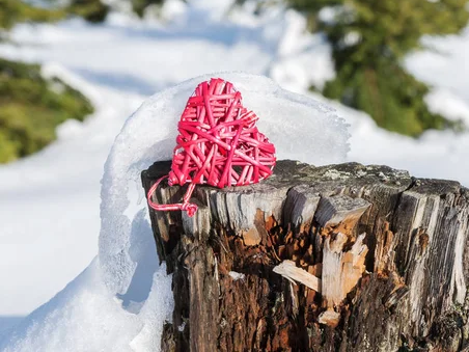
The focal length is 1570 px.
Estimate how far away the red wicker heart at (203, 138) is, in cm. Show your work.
Edges: (221, 78), (163, 211)
Physical size ≈ 10.7 cm
Size in pixels = √((221 − 163)² + (211 − 78)²) = 145 px
Distance from the camera = focal length × physical size ÷ size in pixels = 1570 × 10.7 ÷ 145 = 115.9 cm
